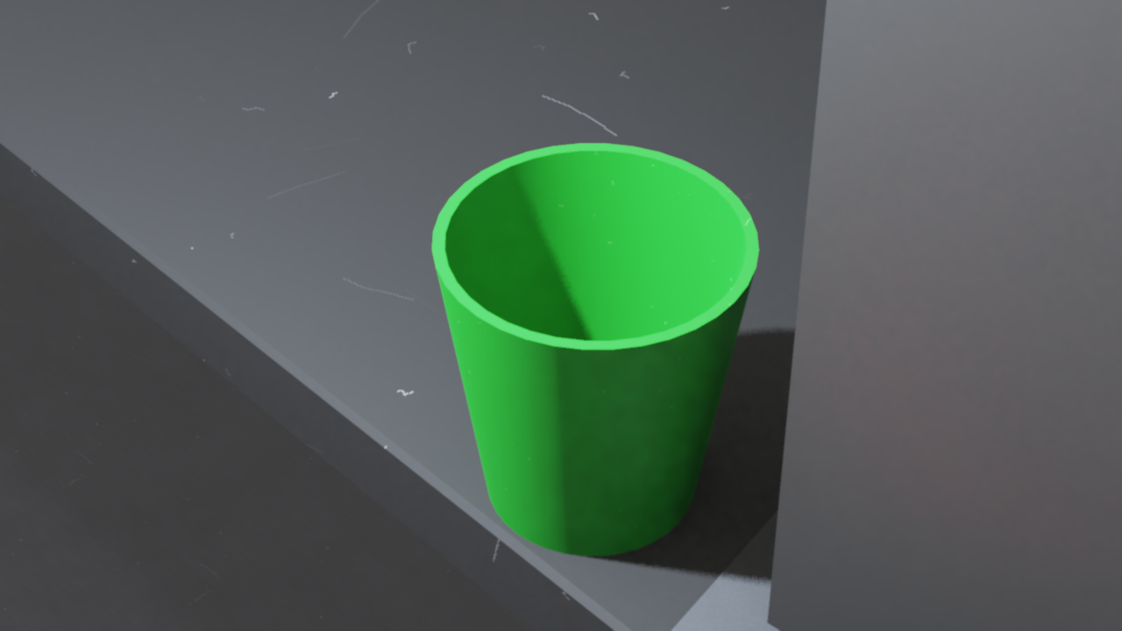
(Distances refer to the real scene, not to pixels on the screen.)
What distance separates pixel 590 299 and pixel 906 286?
0.15m

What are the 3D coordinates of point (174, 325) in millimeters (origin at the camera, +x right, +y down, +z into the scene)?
(-118, 3, 695)

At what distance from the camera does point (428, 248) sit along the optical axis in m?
0.69

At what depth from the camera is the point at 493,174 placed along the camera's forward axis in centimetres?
58.0

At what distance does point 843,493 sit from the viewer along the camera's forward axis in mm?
529

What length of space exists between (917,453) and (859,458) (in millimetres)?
18

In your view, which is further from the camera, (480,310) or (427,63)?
(427,63)

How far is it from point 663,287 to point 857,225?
12.8 centimetres

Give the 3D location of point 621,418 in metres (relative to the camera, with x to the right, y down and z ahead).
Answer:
(0.015, 0.025, 0.550)

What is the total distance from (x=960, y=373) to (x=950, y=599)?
67 millimetres

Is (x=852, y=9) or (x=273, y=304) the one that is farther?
(x=273, y=304)

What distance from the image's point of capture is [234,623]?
1799 mm

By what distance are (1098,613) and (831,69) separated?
0.439 ft

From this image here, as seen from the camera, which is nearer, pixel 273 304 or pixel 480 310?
pixel 480 310

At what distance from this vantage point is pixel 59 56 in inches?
30.15

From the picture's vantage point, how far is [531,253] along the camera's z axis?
600mm

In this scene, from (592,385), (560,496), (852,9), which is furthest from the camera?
(560,496)

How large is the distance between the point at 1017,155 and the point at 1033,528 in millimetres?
94

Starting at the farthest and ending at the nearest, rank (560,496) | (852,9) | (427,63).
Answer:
(427,63) > (560,496) > (852,9)

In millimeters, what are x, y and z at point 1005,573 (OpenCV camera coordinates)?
(99, 58, 505)

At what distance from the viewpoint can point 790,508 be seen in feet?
1.79

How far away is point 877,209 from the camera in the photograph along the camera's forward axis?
0.47m

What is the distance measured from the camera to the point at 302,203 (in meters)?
0.71
